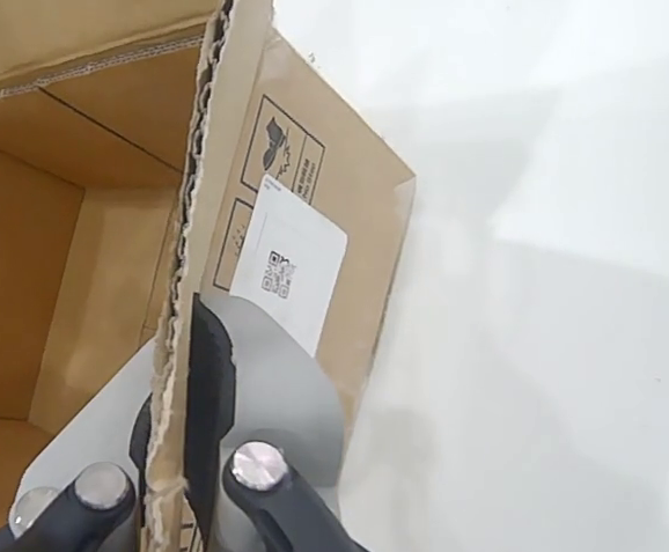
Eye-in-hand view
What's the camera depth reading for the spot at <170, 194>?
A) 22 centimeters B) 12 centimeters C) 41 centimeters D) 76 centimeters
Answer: C
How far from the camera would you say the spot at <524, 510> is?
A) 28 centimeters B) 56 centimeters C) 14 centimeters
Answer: A
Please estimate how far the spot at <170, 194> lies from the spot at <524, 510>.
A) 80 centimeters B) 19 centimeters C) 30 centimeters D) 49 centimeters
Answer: C
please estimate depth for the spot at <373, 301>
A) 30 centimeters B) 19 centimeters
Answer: A
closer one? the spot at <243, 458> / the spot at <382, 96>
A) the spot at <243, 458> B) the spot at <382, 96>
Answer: A
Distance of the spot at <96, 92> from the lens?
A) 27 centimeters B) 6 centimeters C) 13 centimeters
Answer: A
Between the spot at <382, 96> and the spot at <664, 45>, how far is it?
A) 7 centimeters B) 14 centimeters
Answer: B
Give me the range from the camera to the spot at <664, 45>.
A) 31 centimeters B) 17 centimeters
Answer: A
